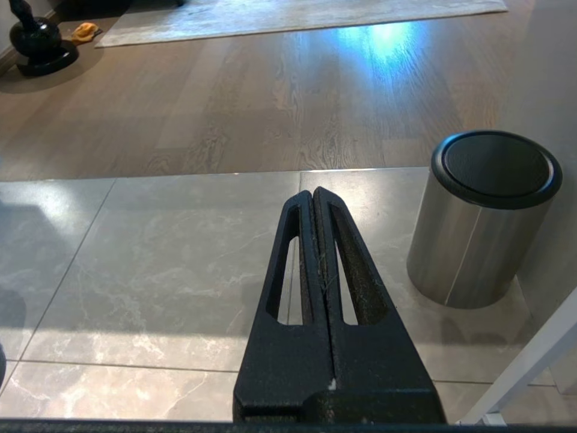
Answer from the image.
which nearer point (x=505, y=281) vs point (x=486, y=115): Point (x=505, y=281).
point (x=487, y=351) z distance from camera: 74.0 centimeters.
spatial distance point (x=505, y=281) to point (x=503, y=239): 15.1 centimeters.
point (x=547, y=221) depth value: 74.4 centimeters.
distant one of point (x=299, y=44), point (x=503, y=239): Point (x=299, y=44).
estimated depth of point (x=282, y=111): 134.7 centimeters.
